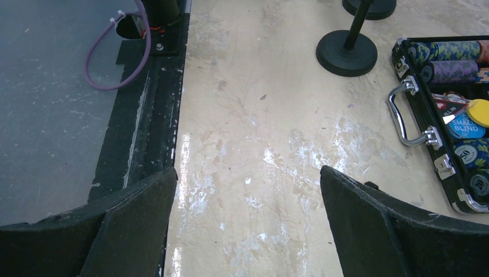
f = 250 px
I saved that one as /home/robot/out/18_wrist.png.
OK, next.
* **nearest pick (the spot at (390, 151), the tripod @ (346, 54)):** The spot at (390, 151).
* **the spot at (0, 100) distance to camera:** 16.8 inches.
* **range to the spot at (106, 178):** 13.9 inches.
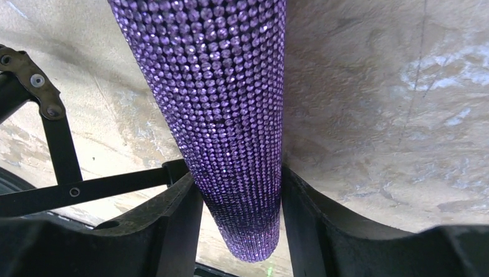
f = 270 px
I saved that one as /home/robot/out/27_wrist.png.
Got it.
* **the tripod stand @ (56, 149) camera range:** 4.8 inches.
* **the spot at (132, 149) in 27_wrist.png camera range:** 7.1 inches.
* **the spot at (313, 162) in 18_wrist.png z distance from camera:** 14.4 inches.
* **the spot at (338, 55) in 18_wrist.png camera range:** 17.6 inches.
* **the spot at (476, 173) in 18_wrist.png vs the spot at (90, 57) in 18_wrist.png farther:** The spot at (90, 57) in 18_wrist.png.
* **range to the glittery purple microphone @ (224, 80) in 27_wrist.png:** 2.8 inches.
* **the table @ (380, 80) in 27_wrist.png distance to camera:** 3.7 inches.
